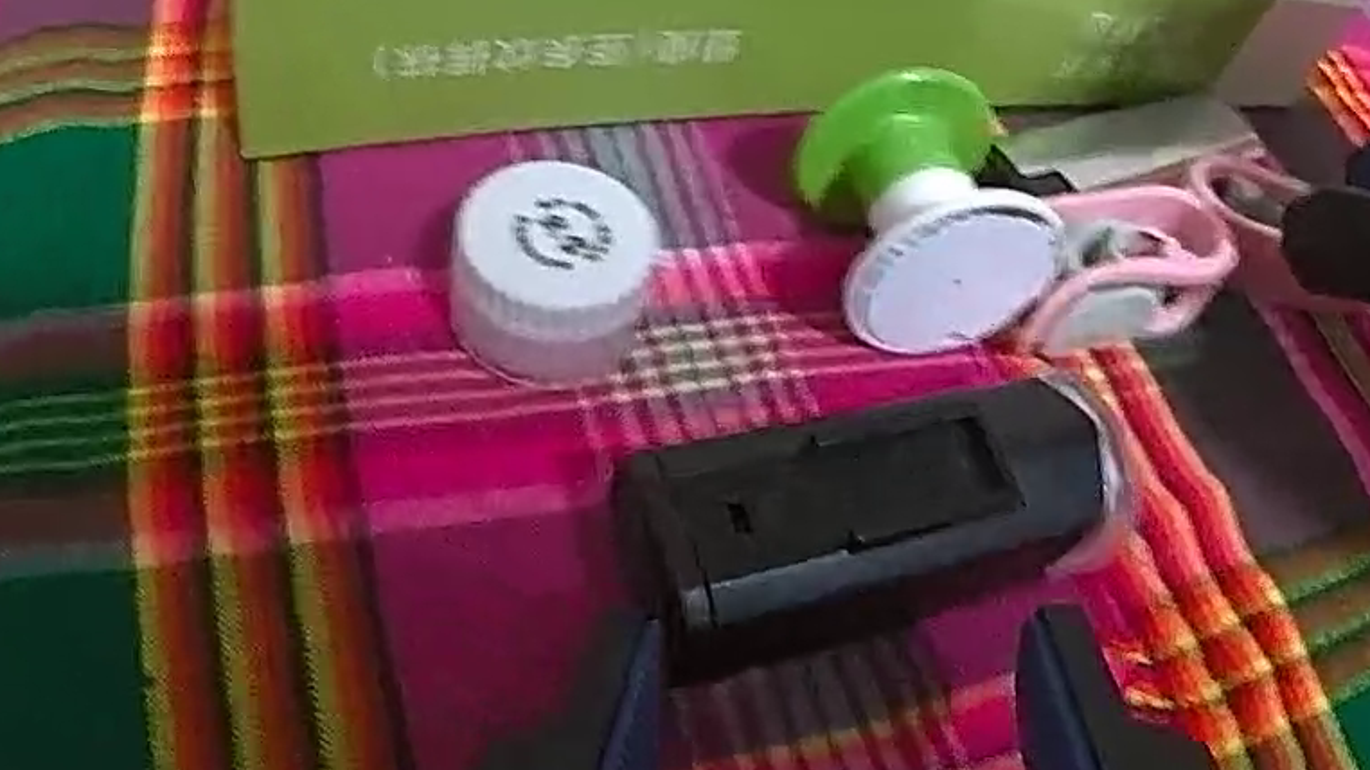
Input: Suppose someone mistakenly exchanged the positions of the green-topped knob and the white jar. Would the green-topped knob end up on the right or left of the white jar from this camera's view?
Output: left
Input: Passing an item from the spot of the green-topped knob to the spot of the white jar, which image direction does it move: right or left?
Output: left
